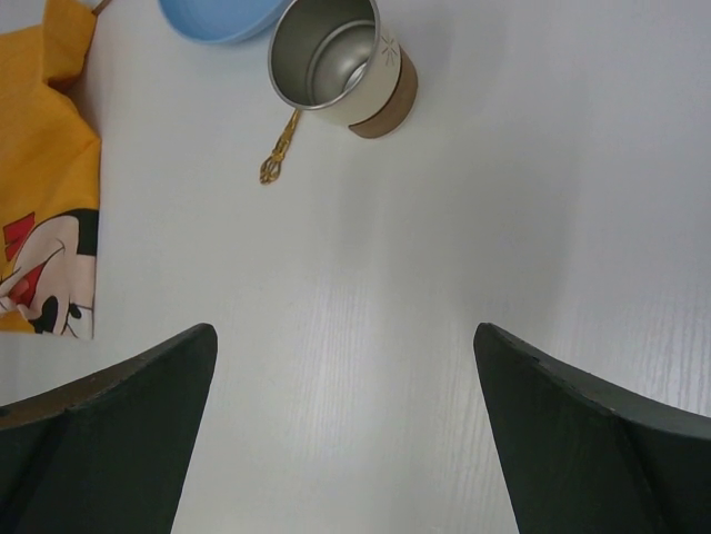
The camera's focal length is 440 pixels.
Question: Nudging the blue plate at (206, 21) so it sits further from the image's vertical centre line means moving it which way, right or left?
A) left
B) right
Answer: A

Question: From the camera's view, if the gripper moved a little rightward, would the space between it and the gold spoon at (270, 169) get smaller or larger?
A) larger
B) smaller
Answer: A

